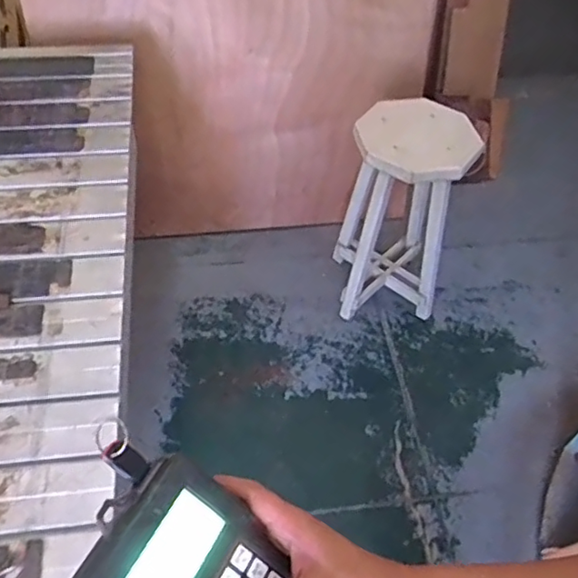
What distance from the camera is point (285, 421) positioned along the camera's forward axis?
5.616ft

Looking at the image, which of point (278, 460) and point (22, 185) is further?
point (278, 460)

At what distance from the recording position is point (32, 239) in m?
1.08

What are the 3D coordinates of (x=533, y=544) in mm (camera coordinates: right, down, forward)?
(631, 659, 1494)

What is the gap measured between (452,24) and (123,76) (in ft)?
4.80

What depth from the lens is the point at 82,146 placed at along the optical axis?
4.236 ft

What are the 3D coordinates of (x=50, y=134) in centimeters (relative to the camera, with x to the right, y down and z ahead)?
(-52.5, -34.0, 129.4)

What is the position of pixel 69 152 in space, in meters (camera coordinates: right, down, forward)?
(-0.468, -0.291, 1.254)

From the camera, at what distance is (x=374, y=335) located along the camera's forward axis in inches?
74.92

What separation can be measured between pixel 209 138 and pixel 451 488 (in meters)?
1.34

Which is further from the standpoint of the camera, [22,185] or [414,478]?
[414,478]

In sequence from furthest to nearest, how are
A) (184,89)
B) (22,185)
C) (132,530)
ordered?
(184,89)
(22,185)
(132,530)

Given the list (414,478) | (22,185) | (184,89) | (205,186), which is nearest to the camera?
(22,185)

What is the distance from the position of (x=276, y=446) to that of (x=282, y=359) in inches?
11.35

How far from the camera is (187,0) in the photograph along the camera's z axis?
1.72 metres

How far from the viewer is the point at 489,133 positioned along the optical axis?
2.33m

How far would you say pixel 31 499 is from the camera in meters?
0.79

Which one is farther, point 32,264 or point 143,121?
point 143,121

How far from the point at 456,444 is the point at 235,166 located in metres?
1.18

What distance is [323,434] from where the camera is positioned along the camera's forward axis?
1689 mm

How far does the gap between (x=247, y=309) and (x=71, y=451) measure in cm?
114.3

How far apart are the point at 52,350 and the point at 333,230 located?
1376 mm

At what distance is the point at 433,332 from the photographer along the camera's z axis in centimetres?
192.4
